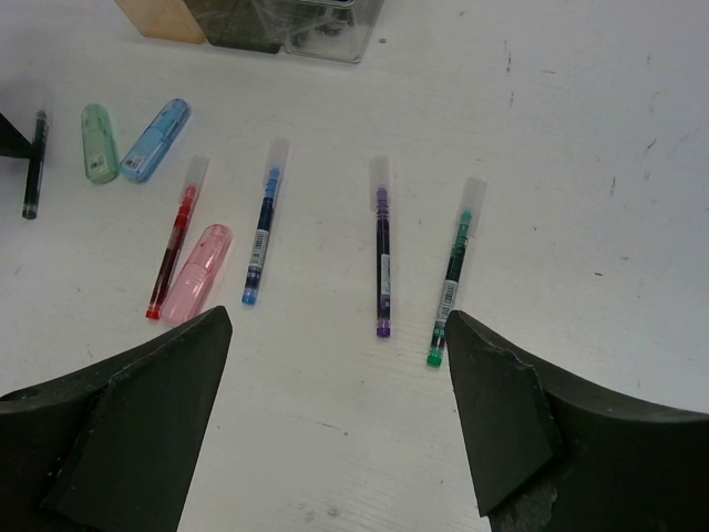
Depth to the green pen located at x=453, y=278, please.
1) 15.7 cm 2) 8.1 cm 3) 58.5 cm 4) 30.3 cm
4
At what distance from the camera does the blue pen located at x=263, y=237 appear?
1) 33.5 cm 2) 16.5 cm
1
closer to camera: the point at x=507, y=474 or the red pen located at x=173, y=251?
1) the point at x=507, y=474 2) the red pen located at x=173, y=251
1
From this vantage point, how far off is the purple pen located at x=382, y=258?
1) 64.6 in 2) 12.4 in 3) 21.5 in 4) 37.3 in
2
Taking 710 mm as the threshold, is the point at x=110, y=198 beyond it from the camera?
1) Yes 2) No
2
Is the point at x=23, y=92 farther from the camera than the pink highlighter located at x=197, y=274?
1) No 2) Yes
2
